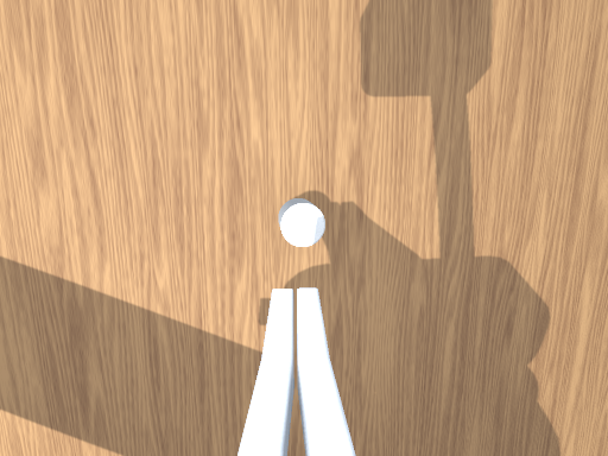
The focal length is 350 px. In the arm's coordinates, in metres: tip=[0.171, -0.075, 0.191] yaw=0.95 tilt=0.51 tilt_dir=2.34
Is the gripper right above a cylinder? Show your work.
Cylinder: pixel (301, 222)
Spot straight below the gripper: (279, 243)
Offset right in the image ≈ 0.011 m
Offset up in the image ≈ 0.018 m
Image right, in the arm's axes = (cos(yaw), sin(yaw)) = (cos(0.95), sin(0.95)) = (0.582, 0.813)
Image up, in the arm's axes = (-sin(yaw), cos(yaw)) = (-0.813, 0.582)
Move = offset right × image right + offset up × image up = 0.011 × (0.582, 0.813) + 0.018 × (-0.813, 0.582) = (-0.008, 0.019) m
Goal = tip + move = (0.171, -0.075) + (-0.008, 0.019) = (0.163, -0.056) m
Distance to move = √((-0.008)² + 0.019²) = 0.021 m
Lined up (within 0.02 m)? 0.021 ≥ 0.02, so no
